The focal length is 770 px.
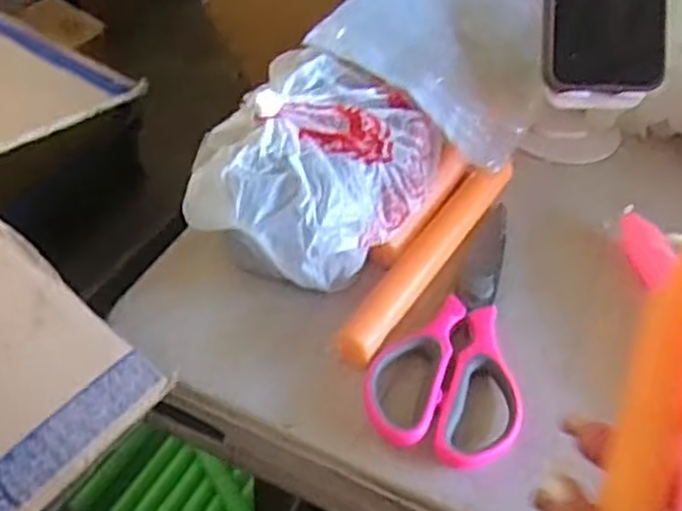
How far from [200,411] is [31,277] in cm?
11.0

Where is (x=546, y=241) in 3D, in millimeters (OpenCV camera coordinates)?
(135, -9, 516)

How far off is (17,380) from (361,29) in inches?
12.79

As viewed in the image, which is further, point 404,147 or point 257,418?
point 404,147

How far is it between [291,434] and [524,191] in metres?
0.26

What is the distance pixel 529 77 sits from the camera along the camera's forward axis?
0.58 meters

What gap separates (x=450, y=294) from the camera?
45.5 centimetres

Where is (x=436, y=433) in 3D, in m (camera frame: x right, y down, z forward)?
(0.047, 0.088, 0.386)

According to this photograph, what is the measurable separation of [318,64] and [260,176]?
114 mm

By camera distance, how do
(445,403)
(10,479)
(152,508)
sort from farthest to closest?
(152,508), (445,403), (10,479)

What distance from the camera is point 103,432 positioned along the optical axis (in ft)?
1.10

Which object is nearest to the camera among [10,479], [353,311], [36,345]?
[10,479]

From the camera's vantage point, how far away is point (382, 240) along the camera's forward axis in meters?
0.47

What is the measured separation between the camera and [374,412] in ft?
1.29

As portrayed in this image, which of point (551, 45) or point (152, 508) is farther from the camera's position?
point (152, 508)

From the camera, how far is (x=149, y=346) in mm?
425

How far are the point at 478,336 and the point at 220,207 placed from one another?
15.8 centimetres

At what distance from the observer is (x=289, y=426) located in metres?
0.39

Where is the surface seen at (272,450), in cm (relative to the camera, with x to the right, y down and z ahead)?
(-3.5, 10.1, 40.1)

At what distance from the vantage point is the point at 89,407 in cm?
33.9

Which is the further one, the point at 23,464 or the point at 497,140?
the point at 497,140

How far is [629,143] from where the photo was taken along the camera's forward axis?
596mm

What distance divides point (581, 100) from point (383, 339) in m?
0.24
